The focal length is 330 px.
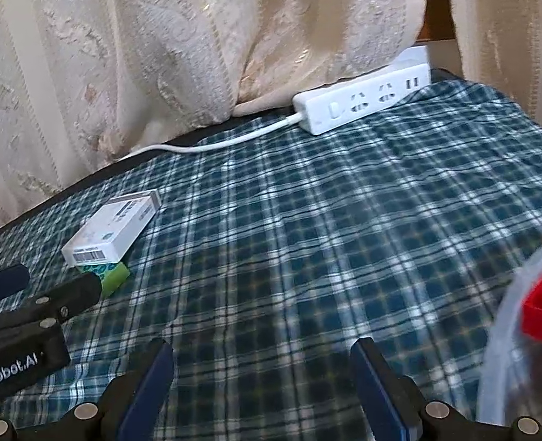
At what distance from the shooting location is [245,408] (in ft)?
0.495

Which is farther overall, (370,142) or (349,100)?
(349,100)

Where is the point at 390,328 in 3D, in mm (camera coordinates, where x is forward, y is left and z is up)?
(164, -65, -56)

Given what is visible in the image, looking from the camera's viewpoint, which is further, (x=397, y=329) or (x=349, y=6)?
(x=349, y=6)

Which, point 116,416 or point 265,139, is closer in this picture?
point 116,416

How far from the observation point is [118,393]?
0.240 feet

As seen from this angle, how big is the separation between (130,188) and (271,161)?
188mm

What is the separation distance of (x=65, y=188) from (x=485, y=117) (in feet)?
2.045

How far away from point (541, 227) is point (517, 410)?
0.132m

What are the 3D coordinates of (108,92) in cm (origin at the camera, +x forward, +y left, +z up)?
(39.6, 22.0, 18.2)

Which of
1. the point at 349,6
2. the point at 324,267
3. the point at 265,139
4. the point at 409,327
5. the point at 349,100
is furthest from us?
the point at 265,139

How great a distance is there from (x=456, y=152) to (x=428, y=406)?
0.861ft

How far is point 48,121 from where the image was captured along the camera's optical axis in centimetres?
40.8

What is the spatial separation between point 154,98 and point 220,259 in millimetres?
264

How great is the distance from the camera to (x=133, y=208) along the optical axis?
0.299 meters

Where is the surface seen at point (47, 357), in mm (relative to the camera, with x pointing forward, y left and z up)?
(95, 84, -49)

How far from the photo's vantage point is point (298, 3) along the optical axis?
1.198 ft

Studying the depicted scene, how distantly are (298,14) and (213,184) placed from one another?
25.6 centimetres

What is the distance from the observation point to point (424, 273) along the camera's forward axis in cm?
18.3

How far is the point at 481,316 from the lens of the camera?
0.149 m

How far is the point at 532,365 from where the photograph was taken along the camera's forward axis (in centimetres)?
11.9

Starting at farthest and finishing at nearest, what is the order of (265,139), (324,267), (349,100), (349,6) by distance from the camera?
(265,139) > (349,100) > (349,6) > (324,267)

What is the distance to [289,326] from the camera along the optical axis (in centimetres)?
18.4
